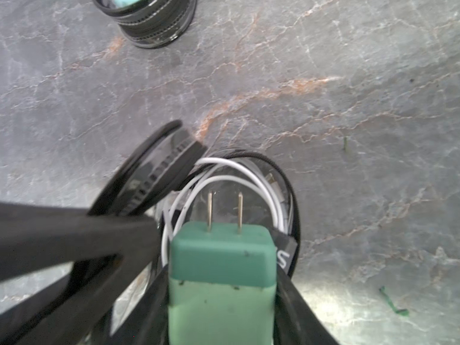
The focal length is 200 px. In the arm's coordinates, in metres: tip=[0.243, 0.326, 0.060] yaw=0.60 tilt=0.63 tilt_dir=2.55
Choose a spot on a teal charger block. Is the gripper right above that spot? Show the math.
Teal charger block: pixel (223, 267)
Where the gripper would land: (220, 277)
Error right in the image ~ 0.008 m
Error up in the image ~ 0.013 m
Image right, in the arm's axes = (cos(yaw), sin(yaw)) = (cos(0.60), sin(0.60)) = (0.825, 0.565)
Image up, in the arm's axes = (-sin(yaw), cos(yaw)) = (-0.565, 0.825)
Move = error right * image right + error up * image up = 0.008 * (0.825, 0.565) + 0.013 * (-0.565, 0.825) = (-0.001, 0.015) m
Goal = tip + move = (0.243, 0.326) + (-0.001, 0.015) = (0.242, 0.341) m
Length of the move = sqrt((-0.001)**2 + 0.015**2) = 0.015 m
Lined up (within 0.02 m)? 0.015 < 0.02, so yes
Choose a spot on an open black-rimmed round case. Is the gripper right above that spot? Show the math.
Open black-rimmed round case: pixel (288, 205)
Where the gripper would land: (220, 277)
Error right in the image ~ 0.034 m
Error up in the image ~ 0.029 m
Image right, in the arm's axes = (cos(yaw), sin(yaw)) = (cos(0.60), sin(0.60)) = (0.825, 0.565)
Image up, in the arm's axes = (-sin(yaw), cos(yaw)) = (-0.565, 0.825)
Move = error right * image right + error up * image up = 0.034 * (0.825, 0.565) + 0.029 * (-0.565, 0.825) = (0.012, 0.043) m
Goal = tip + move = (0.243, 0.326) + (0.012, 0.043) = (0.255, 0.369) m
Length of the move = sqrt(0.012**2 + 0.043**2) = 0.045 m
Lined up (within 0.02 m)? 0.045 >= 0.02, so no
